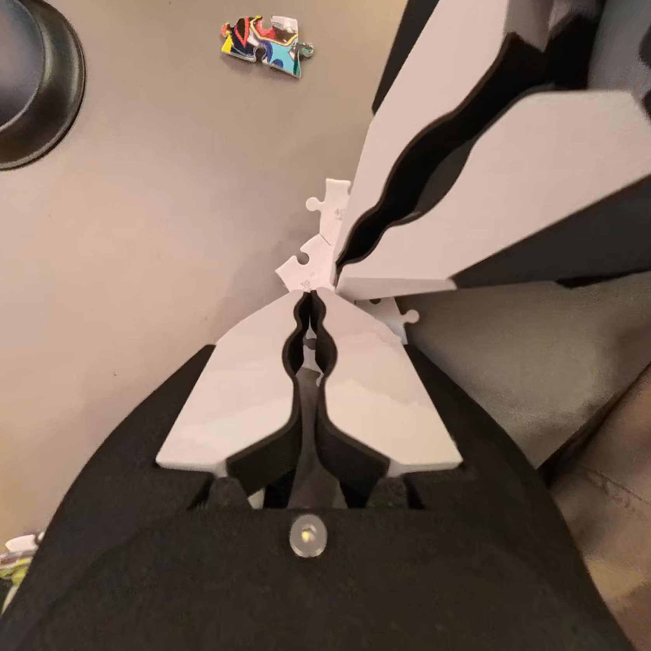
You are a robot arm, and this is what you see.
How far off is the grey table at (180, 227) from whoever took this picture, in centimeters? 14.9 cm
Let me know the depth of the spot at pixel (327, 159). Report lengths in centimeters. 14.6 cm
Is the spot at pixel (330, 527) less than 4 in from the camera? yes
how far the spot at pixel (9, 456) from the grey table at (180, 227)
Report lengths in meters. 0.146 m
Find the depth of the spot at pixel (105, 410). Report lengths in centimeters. 15.1 cm
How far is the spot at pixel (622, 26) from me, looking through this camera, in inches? 2.5 in
